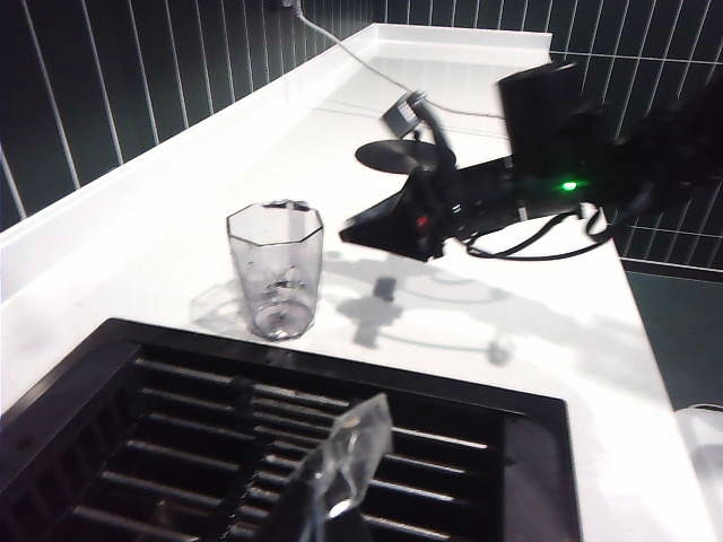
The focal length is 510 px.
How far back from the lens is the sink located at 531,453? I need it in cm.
35.5 centimeters
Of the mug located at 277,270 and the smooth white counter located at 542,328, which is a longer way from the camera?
the smooth white counter
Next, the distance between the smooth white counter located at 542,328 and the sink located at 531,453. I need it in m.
0.157 meters
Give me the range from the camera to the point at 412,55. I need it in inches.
64.6 inches
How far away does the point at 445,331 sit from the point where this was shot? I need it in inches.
18.8 inches
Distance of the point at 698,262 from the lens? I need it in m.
1.962 meters
